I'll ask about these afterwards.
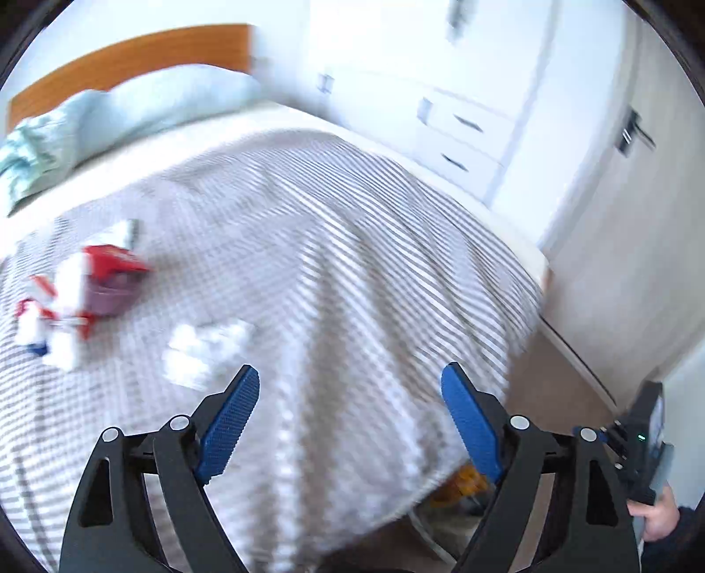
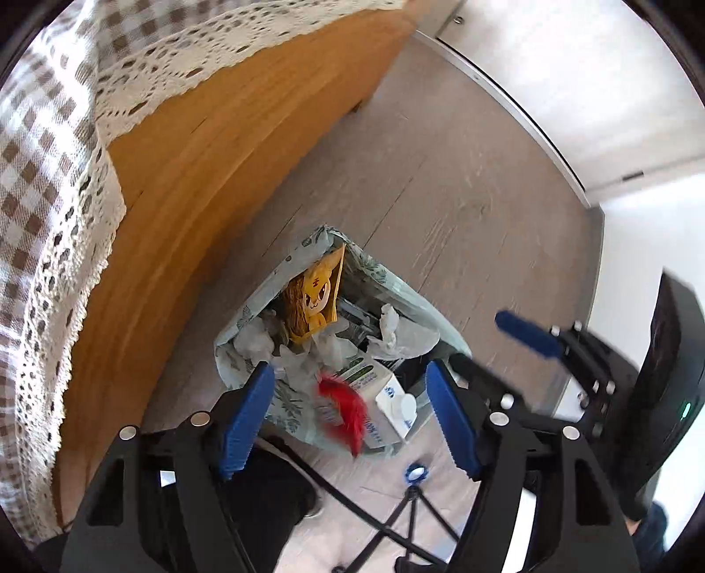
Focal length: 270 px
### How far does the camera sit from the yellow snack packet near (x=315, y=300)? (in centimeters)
~26.5 cm.

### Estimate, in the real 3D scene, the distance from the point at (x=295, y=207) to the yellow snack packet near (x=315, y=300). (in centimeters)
~29.0 cm.

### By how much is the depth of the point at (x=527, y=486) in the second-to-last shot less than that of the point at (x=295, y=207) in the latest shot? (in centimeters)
44.6 cm.

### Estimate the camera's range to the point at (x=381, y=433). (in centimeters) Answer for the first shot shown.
~21.7 cm.

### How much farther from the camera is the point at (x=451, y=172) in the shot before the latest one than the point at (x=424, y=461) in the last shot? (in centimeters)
57.5 cm.

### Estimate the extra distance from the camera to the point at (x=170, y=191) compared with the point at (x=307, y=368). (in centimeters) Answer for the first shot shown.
~20.0 cm.

